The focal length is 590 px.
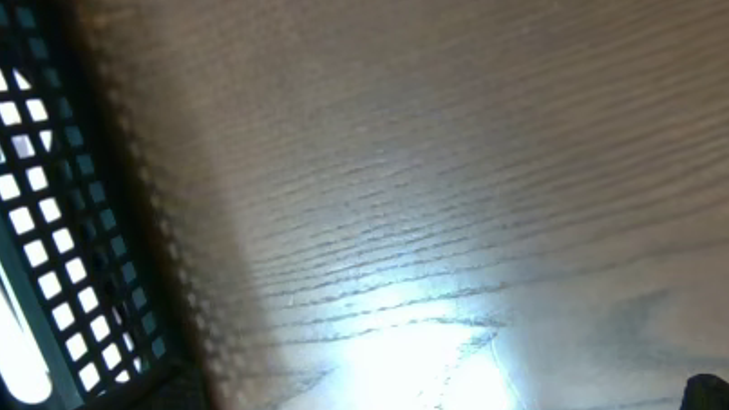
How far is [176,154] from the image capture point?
0.275 meters

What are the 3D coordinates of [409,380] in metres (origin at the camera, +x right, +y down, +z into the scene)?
(0.022, 0.084, 0.281)

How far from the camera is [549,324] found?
260mm

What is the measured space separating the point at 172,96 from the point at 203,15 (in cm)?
3.8

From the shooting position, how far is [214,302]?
0.290 meters

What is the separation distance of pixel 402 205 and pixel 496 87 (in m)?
0.065

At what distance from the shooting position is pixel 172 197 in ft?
0.921

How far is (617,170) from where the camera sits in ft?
0.776

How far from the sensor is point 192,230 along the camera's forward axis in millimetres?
283

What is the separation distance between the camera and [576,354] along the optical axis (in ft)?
0.856

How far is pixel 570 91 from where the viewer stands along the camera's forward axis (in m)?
0.233

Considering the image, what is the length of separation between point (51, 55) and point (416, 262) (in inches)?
6.86

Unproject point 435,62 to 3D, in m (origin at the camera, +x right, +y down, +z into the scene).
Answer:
(0.030, -0.059, 0.241)

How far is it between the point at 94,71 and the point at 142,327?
0.374 ft

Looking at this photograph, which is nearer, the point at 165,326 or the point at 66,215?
the point at 66,215

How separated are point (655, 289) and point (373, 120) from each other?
14.5cm

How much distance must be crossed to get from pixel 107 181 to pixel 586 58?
0.686 feet

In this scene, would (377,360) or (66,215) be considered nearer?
(66,215)

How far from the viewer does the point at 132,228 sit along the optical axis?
0.278m

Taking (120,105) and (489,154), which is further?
(120,105)

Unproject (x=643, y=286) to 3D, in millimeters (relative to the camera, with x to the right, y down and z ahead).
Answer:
(123, 36, 247)
